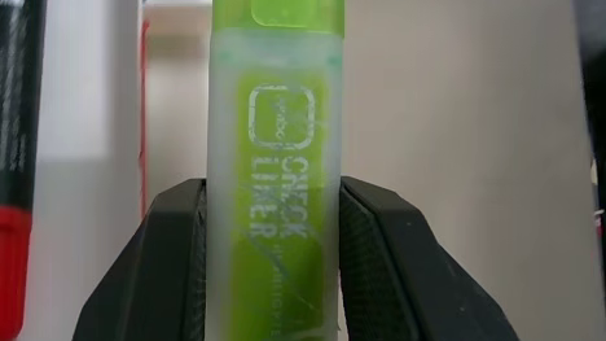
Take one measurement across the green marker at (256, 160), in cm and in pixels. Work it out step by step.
True size ≈ 2.3 cm
Edges: (209, 159), (339, 162)
Size in pixels = √((339 − 209)² + (162 − 159)²) = 130 px
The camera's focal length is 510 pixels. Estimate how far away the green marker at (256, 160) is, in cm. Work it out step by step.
Depth = focal length × true size / size in pixels = 510 × 2.3 / 130 = 9.0 cm
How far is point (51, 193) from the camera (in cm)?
16.5
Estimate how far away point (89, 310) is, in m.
0.064
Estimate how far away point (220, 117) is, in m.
0.089
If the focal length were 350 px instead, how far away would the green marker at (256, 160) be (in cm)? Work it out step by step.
Depth = focal length × true size / size in pixels = 350 × 2.3 / 130 = 6.2 cm
